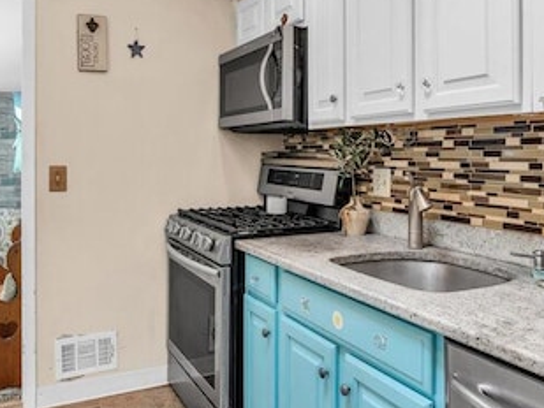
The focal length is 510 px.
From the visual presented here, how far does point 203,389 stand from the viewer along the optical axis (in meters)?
2.30

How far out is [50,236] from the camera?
8.12 ft

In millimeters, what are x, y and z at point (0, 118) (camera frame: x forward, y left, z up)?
(5171, 2864, 909)

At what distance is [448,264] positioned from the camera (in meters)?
1.78

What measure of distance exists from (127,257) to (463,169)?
67.3 inches

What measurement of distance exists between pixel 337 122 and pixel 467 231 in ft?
2.04

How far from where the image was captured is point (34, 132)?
2385 mm

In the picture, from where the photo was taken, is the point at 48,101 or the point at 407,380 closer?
the point at 407,380

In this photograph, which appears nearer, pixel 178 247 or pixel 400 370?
pixel 400 370

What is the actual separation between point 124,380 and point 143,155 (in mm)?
1170

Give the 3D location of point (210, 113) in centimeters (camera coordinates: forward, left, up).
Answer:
(281, 35, 52)

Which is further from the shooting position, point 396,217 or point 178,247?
point 178,247

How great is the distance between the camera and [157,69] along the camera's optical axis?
265 cm

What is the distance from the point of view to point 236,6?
2.78 meters

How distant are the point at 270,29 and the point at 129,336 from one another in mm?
1742

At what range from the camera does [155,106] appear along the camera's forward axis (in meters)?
2.67

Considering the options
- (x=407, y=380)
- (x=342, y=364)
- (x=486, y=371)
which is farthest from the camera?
(x=342, y=364)

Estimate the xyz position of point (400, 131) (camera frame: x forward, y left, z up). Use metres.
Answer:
(2.12, -0.53, 0.31)

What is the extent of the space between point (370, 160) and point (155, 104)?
118cm

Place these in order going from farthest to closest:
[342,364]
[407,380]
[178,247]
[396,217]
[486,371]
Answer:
[178,247]
[396,217]
[342,364]
[407,380]
[486,371]

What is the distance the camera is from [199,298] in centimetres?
231

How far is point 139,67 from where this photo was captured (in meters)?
2.61

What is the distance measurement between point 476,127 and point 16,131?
15.9ft
